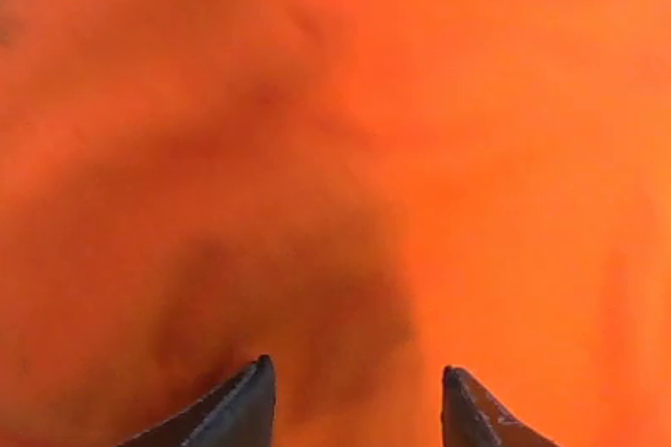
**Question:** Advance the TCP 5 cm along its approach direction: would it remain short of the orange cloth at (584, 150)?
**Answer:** yes

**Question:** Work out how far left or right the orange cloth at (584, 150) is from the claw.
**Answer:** That's 62 mm right.

